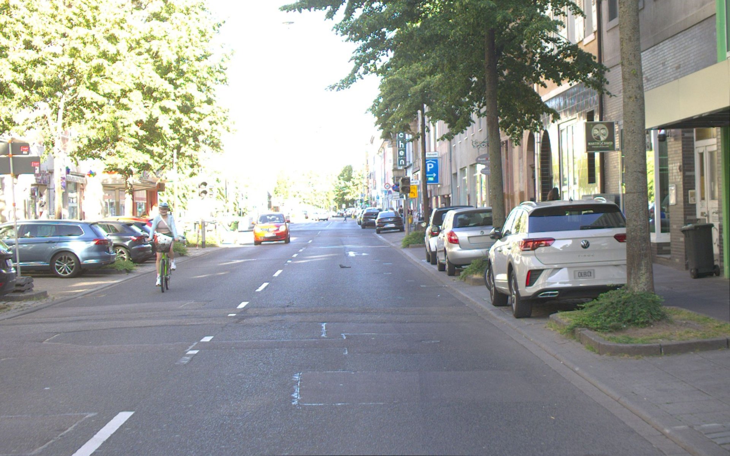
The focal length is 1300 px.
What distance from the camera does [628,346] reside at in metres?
12.4

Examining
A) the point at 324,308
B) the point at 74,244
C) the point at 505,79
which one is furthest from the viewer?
the point at 74,244

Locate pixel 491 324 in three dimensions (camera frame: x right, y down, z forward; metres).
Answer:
(1.65, 1.28, 16.59)

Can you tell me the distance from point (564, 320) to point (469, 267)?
15.3 metres

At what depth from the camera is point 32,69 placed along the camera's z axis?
2497 cm

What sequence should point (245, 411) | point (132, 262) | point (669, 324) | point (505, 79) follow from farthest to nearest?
point (132, 262)
point (505, 79)
point (669, 324)
point (245, 411)

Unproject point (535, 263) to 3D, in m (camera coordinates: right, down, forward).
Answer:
(2.22, 0.51, 16.73)

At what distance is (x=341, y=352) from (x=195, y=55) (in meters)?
33.0

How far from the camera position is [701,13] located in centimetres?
2353

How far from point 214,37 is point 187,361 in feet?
115

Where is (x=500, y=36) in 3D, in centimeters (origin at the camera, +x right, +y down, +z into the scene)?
(278, -373, 2623)

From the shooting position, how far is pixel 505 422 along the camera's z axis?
359 inches

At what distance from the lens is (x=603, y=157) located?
111 ft

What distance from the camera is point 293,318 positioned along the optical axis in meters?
17.8

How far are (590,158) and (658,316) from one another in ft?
71.2

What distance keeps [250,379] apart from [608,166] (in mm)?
23323

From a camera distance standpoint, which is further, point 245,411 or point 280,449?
point 245,411

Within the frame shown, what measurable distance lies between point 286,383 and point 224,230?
50.8 metres

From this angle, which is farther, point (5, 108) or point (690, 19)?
point (5, 108)

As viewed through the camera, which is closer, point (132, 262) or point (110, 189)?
point (132, 262)

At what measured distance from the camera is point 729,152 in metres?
22.1

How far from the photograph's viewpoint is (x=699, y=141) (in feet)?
80.1

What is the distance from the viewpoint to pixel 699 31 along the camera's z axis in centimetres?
2385
